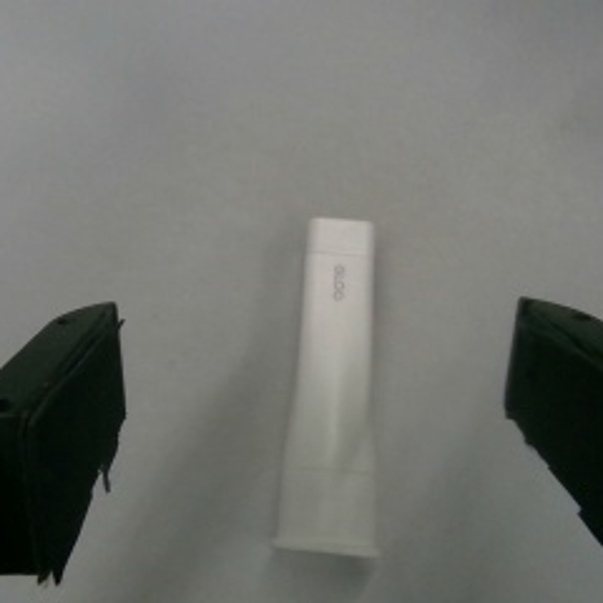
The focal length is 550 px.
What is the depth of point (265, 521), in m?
0.15
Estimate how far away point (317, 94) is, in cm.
19.9
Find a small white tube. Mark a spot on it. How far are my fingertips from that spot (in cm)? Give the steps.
Where the fingertips would meet: at (305, 337), depth ≈ 11.4 cm
Small white tube: at (327, 471), depth ≈ 13.3 cm
Ahead = object depth − fingertip depth = 13.3 − 11.4 = 1.9 cm
Right of the fingertips ≈ 0.7 cm
Down from the fingertips ≈ 3.4 cm
Distance = √(ahead² + right² + down²) = √(1.9² + 0.7² + 3.4²) = 4.0 cm
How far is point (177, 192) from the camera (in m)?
0.18
